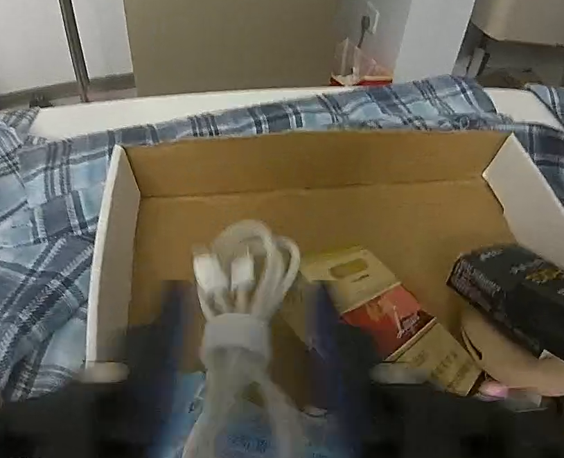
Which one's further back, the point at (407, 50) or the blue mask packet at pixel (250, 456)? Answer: the point at (407, 50)
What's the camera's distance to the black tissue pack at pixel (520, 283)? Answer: Roughly 158 mm from the viewpoint.
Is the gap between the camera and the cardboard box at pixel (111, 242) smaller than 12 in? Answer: Yep.
